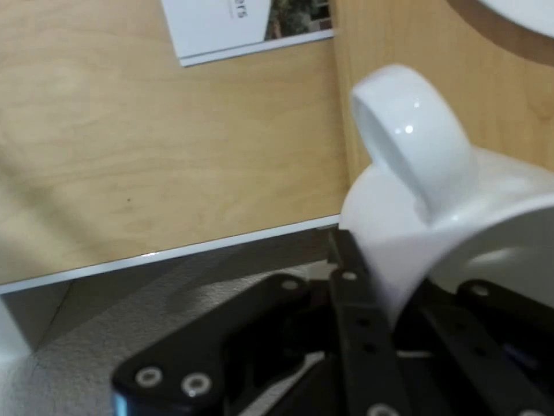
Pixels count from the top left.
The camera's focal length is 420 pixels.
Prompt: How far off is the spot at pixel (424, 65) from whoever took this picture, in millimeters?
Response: 220 mm

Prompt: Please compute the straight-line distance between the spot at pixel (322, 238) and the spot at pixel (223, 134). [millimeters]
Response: 270 mm

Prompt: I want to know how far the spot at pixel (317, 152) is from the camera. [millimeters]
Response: 264 mm

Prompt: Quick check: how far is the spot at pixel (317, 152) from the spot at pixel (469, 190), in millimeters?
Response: 159 mm

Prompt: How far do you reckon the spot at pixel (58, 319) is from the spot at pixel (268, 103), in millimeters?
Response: 360 mm

